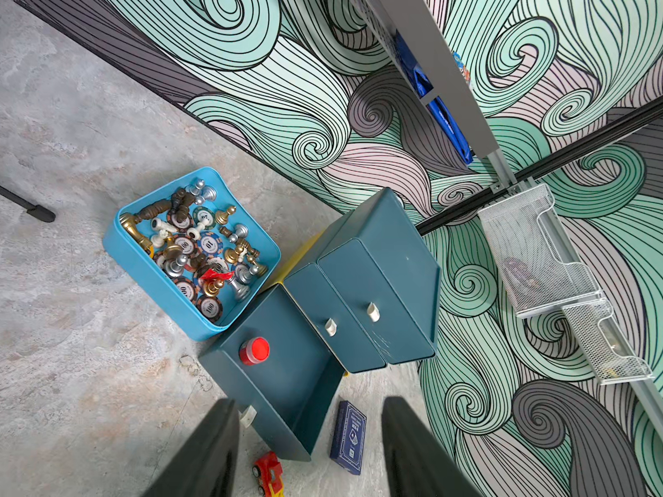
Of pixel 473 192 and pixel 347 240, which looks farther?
pixel 473 192

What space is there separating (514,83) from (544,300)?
44.1 cm

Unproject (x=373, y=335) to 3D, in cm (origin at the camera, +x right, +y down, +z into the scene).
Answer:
(5.8, 11.7, 40.3)

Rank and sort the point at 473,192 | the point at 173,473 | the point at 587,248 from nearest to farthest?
the point at 173,473, the point at 587,248, the point at 473,192

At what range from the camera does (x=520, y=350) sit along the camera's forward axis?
0.723 metres

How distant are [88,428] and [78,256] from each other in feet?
0.574

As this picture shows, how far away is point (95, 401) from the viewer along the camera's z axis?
10.46 inches

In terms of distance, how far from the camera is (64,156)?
331 mm

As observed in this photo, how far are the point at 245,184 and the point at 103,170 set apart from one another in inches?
9.59

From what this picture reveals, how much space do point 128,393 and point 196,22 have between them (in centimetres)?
52.4

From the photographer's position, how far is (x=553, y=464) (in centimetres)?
62.7

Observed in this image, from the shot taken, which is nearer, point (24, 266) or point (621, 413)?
point (24, 266)

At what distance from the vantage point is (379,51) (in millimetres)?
527

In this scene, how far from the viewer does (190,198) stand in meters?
0.426

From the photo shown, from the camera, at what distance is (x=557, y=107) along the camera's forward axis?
673mm

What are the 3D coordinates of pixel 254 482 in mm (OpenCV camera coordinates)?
(-102, 286, 352)

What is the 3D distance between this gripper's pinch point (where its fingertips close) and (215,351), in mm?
285

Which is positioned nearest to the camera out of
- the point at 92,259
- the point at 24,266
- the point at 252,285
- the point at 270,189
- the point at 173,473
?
the point at 173,473

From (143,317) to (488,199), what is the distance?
89.7 cm

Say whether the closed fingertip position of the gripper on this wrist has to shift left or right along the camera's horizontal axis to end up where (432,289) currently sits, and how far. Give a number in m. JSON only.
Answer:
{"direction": "right", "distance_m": 0.172}

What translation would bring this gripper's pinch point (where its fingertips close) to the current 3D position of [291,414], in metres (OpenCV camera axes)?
(-0.057, 0.193, 0.337)

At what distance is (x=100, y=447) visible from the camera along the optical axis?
0.841ft

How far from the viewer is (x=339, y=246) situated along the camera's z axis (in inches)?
14.21

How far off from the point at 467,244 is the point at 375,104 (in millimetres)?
502

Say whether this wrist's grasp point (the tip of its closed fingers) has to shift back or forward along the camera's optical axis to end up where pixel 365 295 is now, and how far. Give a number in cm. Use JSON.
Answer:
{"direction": "forward", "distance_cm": 28.3}

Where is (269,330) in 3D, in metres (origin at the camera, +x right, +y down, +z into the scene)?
(-0.105, 0.130, 0.462)
